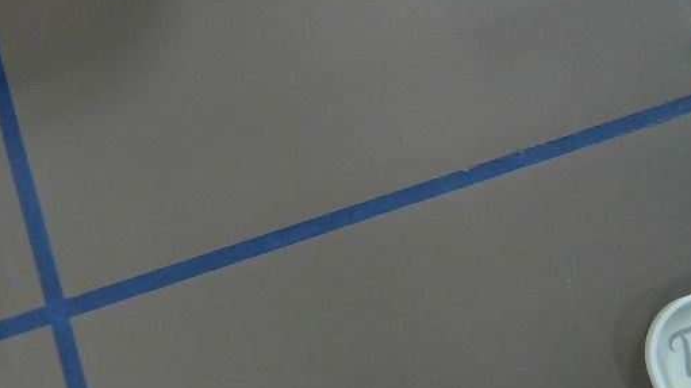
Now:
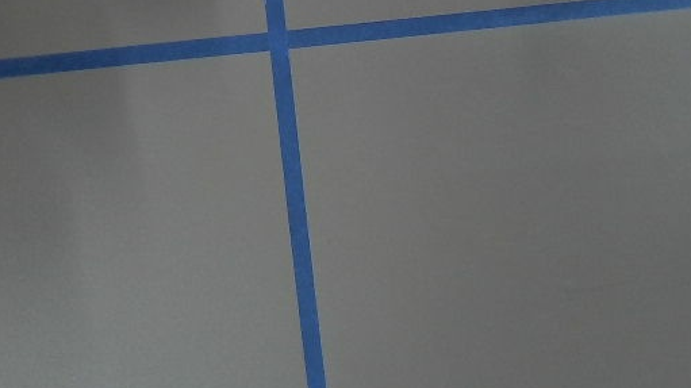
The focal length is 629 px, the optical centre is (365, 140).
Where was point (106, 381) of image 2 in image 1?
out of view
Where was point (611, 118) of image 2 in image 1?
[406, 314]
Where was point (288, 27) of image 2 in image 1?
[66, 296]
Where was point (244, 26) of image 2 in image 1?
[21, 305]
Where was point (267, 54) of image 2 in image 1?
[47, 328]
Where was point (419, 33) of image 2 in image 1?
[198, 272]
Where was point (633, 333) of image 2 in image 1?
out of view
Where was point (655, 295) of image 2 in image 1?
out of view
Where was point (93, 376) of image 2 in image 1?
out of view
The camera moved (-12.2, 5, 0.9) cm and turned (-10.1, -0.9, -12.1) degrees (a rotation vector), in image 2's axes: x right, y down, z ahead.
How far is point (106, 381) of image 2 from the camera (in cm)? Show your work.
Same point in image 1: out of view, so can't triangulate
Depth ≈ 33.7 cm
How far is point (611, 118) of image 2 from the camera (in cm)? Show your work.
Same point in image 1: (406, 314)
Lens distortion: small
With the camera's turn undone = (406, 314) rotated by (10.1, 0.9, 12.1) degrees = (390, 205)
Disparity in x = 390 − 611 = -221 px
Pixels from centre = 390 − 365 = 25 px
Depth = (focal length × move right − pixels from centre × move ahead) ÷ disparity = (629 × (-12.2) − 25 × 0.9) ÷ (-221) = (-7673.8 − 22.5) ÷ (-221) = -7696.3 ÷ (-221) = 34.8 cm
